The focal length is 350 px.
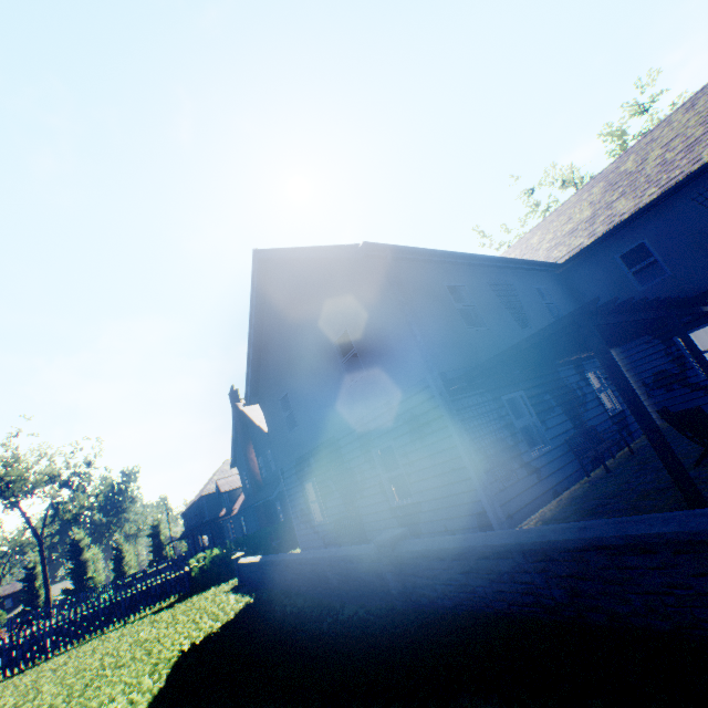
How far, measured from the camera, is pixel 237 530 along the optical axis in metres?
34.5

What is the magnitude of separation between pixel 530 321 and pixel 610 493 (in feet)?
19.9

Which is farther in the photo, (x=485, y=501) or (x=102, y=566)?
(x=102, y=566)

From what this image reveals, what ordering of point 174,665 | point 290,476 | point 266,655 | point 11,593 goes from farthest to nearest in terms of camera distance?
point 11,593 > point 290,476 > point 174,665 > point 266,655

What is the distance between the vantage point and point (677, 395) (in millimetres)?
12250

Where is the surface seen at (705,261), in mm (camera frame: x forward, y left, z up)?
(11383, -11294, 2970)

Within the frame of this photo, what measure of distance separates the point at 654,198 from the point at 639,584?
45.8 feet

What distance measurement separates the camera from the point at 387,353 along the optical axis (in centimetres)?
907

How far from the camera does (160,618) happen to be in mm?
12352

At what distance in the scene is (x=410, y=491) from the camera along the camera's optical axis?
29.1ft

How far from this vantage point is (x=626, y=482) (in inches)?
287

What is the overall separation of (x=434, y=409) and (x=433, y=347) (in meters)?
1.50

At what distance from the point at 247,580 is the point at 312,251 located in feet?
37.0

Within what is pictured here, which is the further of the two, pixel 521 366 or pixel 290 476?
pixel 290 476

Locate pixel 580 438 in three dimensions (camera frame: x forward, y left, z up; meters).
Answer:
(9.68, -6.19, -2.31)

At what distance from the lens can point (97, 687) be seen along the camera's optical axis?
739cm

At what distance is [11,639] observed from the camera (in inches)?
513

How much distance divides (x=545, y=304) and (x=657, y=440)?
8.90 meters

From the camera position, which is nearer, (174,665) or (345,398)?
(174,665)

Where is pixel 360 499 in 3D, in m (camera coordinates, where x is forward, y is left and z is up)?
(10.74, -0.18, -4.41)

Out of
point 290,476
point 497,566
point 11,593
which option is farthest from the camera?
point 11,593

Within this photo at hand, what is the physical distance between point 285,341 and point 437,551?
10225 mm

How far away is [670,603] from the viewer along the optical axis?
2.82m
